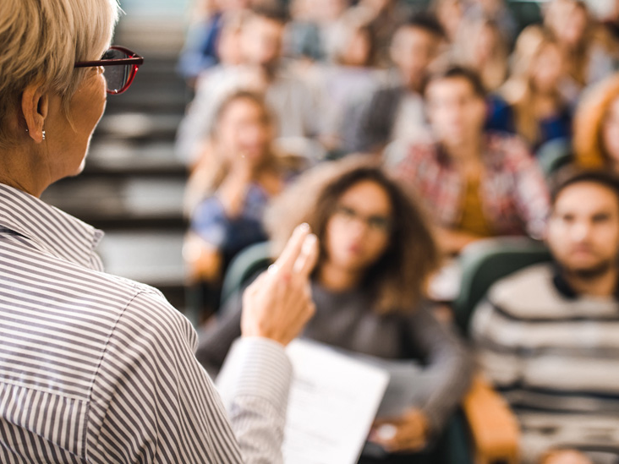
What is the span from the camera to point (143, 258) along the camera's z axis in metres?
2.60

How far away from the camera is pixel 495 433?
129 centimetres

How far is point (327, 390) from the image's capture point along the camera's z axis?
104 centimetres

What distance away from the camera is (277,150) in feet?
7.47

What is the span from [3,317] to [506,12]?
5.20 metres

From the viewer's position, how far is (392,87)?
308cm

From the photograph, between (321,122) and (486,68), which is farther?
(486,68)

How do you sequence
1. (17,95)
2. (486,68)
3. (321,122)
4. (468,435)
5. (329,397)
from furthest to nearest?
(486,68), (321,122), (468,435), (329,397), (17,95)

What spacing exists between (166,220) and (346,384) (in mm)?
1987

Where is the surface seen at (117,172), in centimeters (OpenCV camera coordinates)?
(-100, -31, 304)

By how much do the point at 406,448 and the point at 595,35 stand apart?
3932mm

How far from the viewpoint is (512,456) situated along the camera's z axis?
50.6 inches

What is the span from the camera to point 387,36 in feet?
13.2

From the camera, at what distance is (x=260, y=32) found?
2835 mm

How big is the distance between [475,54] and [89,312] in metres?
3.68

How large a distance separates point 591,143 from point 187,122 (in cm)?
191

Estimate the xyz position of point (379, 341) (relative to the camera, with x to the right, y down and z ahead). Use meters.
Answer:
(0.17, 0.27, 1.43)

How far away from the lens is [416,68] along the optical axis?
3134mm

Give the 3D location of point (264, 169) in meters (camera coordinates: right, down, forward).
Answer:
(-0.17, -0.23, 2.15)

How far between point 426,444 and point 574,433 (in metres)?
0.40

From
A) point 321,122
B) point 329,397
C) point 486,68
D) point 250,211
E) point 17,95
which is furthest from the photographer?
point 486,68

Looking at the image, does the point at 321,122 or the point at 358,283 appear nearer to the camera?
the point at 358,283

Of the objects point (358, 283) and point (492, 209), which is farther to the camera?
point (492, 209)
